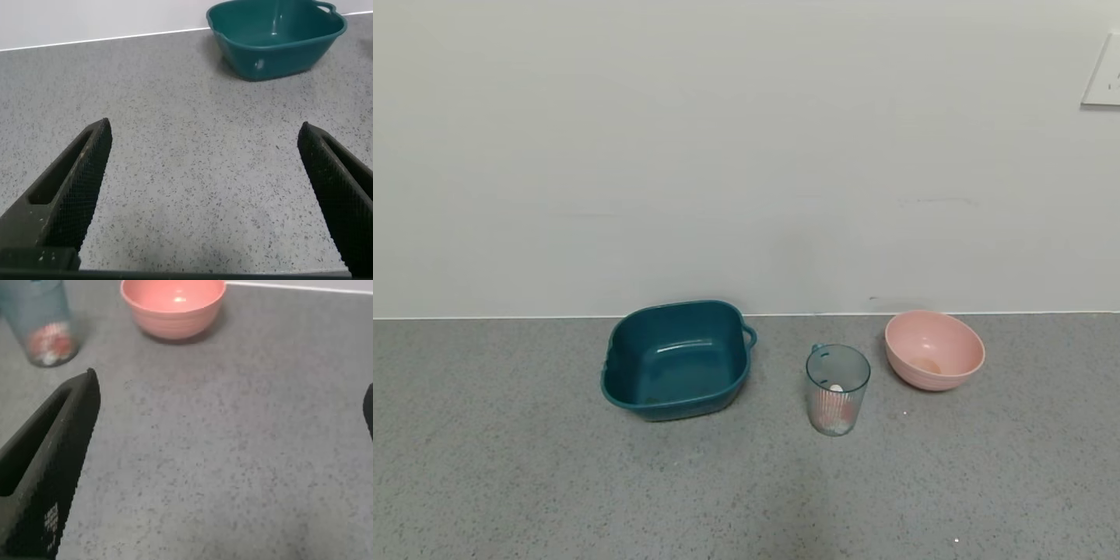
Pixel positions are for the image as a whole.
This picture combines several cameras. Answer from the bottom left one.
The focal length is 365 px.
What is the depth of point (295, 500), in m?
0.360
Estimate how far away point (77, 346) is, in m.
0.519
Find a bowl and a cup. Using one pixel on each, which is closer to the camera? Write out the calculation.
Bowl: at (171, 298), depth ≈ 58.0 cm
Cup: at (38, 316), depth ≈ 43.8 cm
Comparison: 43.8 < 58.0
Answer: cup
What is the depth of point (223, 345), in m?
0.536
